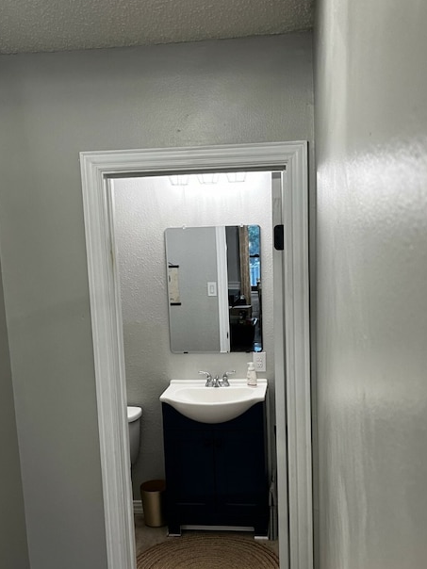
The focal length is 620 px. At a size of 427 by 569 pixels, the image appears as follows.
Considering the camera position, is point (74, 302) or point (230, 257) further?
point (230, 257)

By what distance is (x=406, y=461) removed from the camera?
0.32m

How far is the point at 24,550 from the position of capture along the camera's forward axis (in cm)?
228

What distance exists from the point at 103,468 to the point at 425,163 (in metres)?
2.16

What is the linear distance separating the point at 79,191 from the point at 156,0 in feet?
2.26

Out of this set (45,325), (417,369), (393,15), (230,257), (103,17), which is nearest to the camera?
(417,369)

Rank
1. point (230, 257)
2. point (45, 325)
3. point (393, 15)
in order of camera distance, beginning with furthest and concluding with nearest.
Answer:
point (230, 257) > point (45, 325) > point (393, 15)

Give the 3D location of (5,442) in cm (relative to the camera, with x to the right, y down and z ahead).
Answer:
(-75, 57, 220)

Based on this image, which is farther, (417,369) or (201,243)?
(201,243)

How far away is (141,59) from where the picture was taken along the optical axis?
84.3 inches

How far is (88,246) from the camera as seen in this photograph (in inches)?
85.9

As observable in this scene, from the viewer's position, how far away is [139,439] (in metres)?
3.95

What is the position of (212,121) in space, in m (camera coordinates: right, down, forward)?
(0.00, -0.55, 2.12)

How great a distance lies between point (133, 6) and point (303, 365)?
1230 millimetres

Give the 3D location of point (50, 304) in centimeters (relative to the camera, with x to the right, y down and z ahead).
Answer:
(-59, 7, 223)

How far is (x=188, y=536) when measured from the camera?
368 cm

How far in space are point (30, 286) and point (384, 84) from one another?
2.01 m

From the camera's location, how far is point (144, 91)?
7.04 ft

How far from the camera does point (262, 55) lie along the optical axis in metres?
2.08

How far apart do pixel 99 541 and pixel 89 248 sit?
1.09 m

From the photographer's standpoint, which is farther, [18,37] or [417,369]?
[18,37]

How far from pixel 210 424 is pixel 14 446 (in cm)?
145

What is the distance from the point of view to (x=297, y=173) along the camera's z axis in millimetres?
2076
